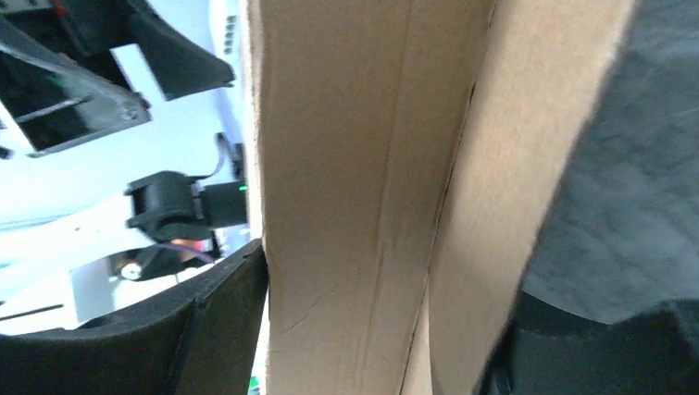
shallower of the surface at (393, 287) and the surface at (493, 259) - the surface at (493, 259)
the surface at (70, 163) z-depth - 31.0 inches
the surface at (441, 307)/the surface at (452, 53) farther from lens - the surface at (441, 307)
